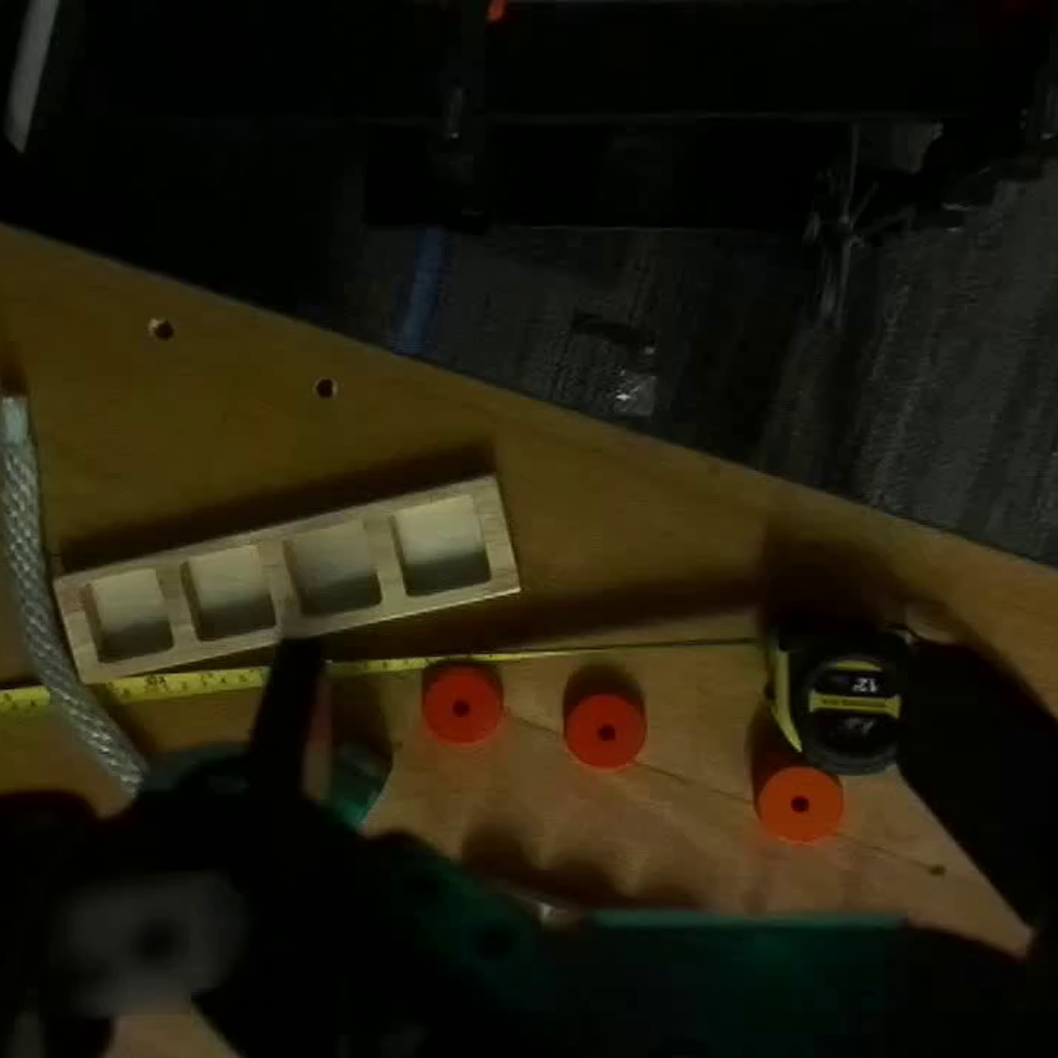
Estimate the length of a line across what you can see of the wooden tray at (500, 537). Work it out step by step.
Actual size ≈ 22.6 cm
Edges: (63, 634), (509, 533)
Apparent size = √((509 - 63)² + (634 - 533)²) = 457 px
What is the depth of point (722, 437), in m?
1.370
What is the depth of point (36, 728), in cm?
55.4
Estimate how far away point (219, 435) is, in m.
0.512
